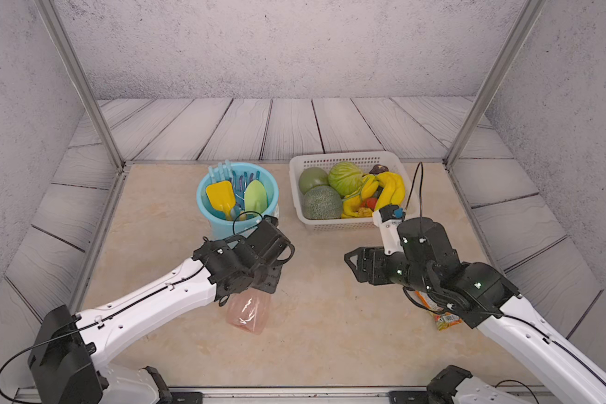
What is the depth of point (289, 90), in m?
1.054
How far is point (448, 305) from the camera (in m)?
0.504
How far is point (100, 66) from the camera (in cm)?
99.5
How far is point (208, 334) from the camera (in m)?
0.855
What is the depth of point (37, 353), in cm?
43.6
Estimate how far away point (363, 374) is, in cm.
80.1
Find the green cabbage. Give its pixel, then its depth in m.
(345, 178), 1.007 m
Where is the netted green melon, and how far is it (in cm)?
(320, 202), 97.3 cm
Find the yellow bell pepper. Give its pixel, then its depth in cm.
(352, 207), 104.0 cm
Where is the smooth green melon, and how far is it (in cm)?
(310, 177), 109.0 cm
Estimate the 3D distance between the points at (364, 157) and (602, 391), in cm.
79.5
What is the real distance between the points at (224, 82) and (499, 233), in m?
0.924
